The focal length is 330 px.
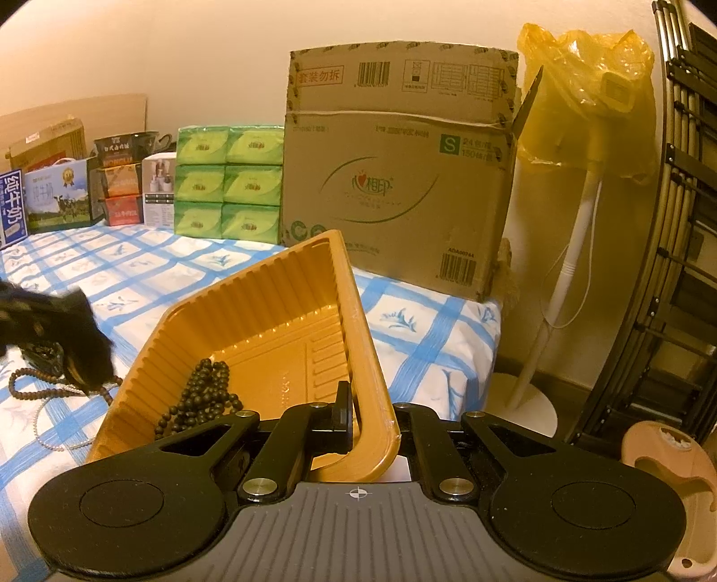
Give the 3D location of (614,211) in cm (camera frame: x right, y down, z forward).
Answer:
(72.2, -27.6, 70.8)

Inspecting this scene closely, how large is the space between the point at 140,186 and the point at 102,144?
0.599ft

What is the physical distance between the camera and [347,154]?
508mm

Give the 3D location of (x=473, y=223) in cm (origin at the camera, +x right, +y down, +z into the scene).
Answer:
(17.1, -12.7, 46.2)

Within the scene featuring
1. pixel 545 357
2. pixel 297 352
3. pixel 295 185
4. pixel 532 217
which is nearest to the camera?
pixel 297 352

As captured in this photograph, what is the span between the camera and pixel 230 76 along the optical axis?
1.122 meters

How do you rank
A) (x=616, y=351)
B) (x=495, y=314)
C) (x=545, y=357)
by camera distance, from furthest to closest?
(x=545, y=357) > (x=616, y=351) > (x=495, y=314)

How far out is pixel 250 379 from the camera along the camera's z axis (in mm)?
247

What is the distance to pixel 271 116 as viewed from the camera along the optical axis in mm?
1127

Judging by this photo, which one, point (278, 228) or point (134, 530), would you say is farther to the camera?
point (278, 228)

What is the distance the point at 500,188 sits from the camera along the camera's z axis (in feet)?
1.382

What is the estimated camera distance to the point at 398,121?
0.443 m

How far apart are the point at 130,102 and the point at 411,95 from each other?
1.878m

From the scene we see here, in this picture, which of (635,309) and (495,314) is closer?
(495,314)

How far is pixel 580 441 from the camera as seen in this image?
71.2 centimetres

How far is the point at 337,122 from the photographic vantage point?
1.614ft

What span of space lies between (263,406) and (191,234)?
0.590 metres

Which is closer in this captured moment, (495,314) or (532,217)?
(495,314)

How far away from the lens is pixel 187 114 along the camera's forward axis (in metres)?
1.306

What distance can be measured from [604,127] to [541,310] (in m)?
0.593

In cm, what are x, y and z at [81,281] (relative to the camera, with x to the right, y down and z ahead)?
(-48.9, -4.9, 44.3)

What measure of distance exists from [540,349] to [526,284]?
8.67 inches
